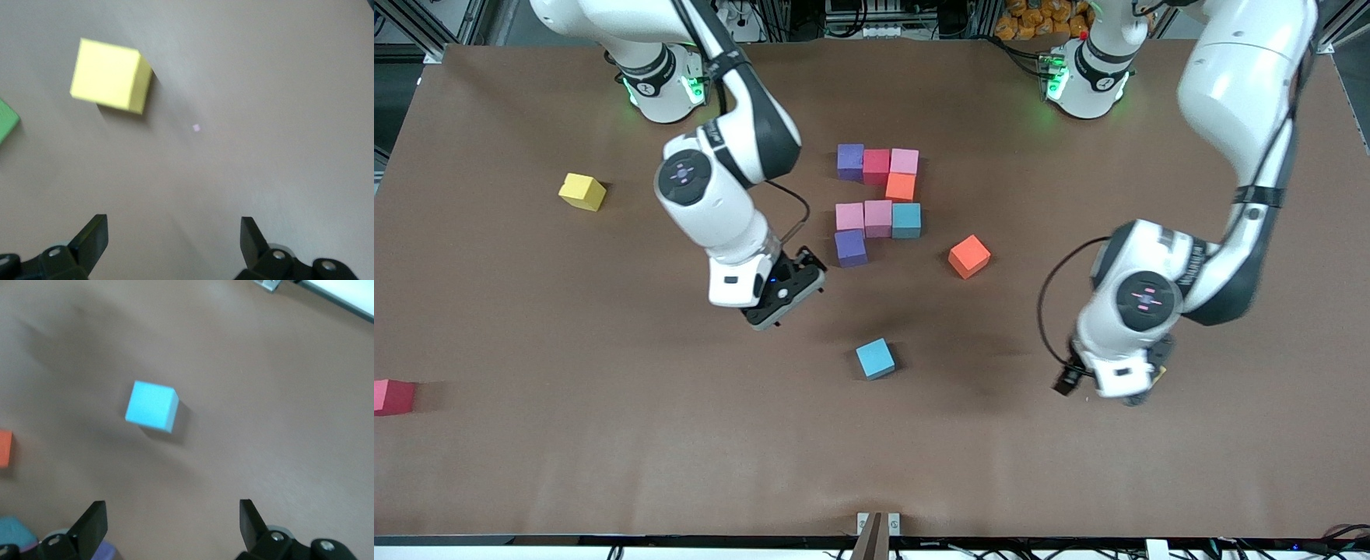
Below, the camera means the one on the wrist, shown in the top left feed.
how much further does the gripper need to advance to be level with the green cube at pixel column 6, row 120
About 13.3 cm.
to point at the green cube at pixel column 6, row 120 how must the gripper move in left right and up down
Move 22.5 cm left and 7.9 cm up.
